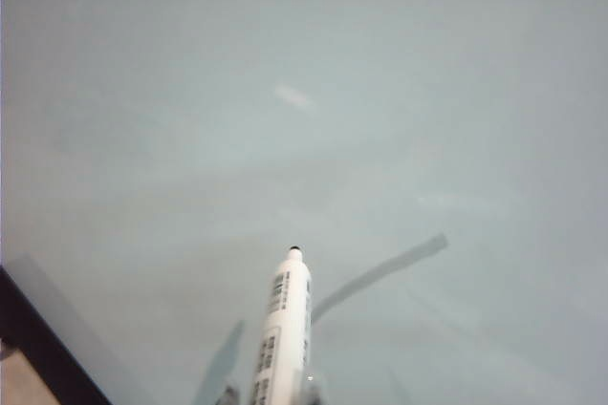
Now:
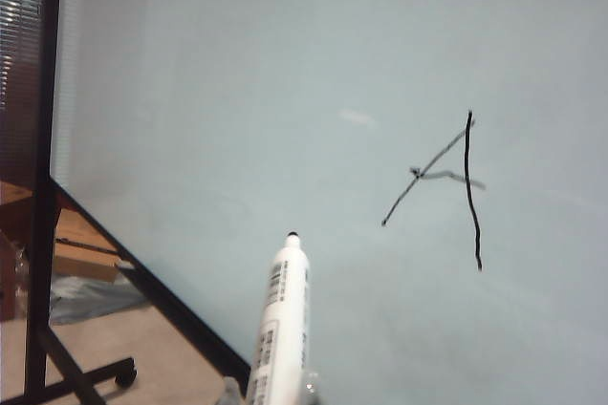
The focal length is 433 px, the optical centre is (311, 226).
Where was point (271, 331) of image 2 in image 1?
moved
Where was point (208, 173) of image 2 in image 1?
[71, 181]
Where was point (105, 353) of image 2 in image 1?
out of view
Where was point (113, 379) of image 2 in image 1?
out of view
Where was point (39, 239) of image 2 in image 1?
out of view
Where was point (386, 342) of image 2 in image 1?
out of view
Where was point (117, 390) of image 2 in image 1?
out of view
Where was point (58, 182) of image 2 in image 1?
out of view
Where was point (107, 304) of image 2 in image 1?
out of view
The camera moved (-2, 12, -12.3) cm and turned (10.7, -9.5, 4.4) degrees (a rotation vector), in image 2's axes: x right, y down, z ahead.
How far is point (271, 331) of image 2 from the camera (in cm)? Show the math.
Match in image 1: it moved, so can't triangulate
Estimated depth ≈ 12.1 cm
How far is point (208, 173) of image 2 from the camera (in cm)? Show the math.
Match in image 1: (71, 181)
Lens distortion: small
Corrected for the turn = (71, 181) rotated by (-10.7, 9.5, -4.4) degrees = (158, 277)
Disparity in y = 277 − 173 = 104 px
Pixels from centre = 277 − 226 = 51 px
Depth = (focal length × move down − pixels from centre × move ahead) / disparity = (433 × 12 − 51 × (-12.3)) / 104 = (5196 − (-627.3)) / 104 = 5823.3 / 104 = 56.0 cm
